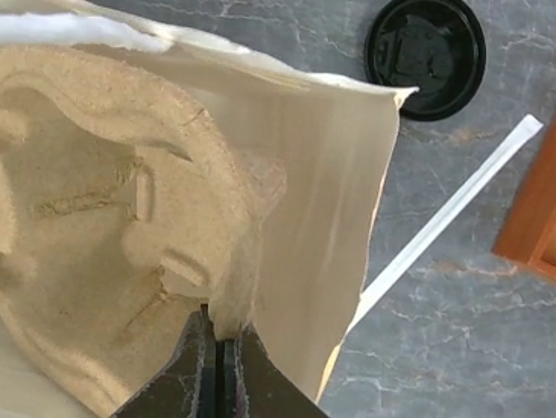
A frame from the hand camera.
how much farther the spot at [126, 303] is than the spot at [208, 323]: 0.055 m
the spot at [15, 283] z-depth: 0.181 m
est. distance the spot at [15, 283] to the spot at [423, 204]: 0.336 m
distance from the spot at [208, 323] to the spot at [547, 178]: 0.385 m
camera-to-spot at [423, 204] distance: 0.457 m
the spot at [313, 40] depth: 0.430 m
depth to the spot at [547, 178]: 0.447 m
